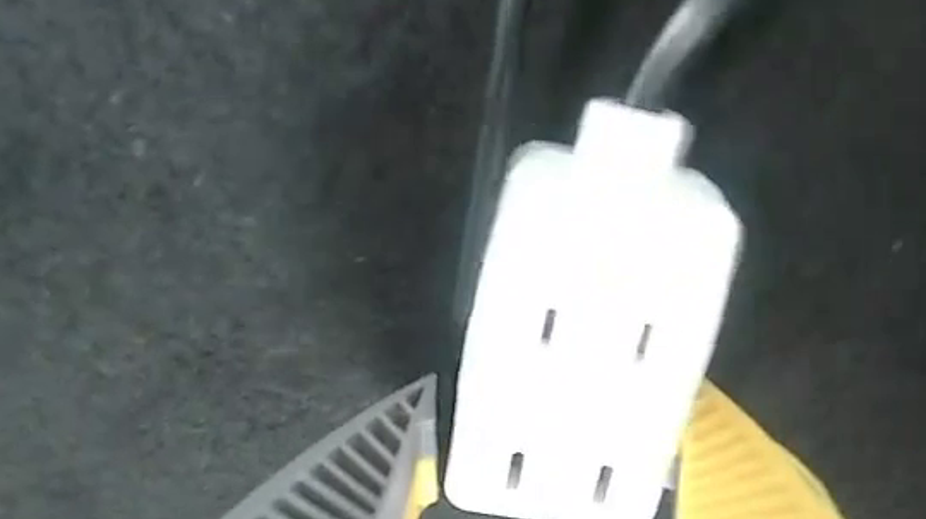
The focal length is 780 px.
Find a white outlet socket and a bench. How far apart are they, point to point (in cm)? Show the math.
White outlet socket: pixel (594, 341), depth ~ 9.3 cm
Bench: pixel (163, 137), depth ~ 10.6 cm
Gap across the image ~ 6.3 cm
Depth gap = 10.6 - 9.3 = 1.3 cm
Straight-line distance = sqrt(gap across the image**2 + depth gap**2) = sqrt(6.3**2 + 1.3**2) = 6.4 cm
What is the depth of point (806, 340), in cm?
11.7
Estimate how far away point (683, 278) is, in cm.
9.0
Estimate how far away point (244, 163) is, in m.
0.11
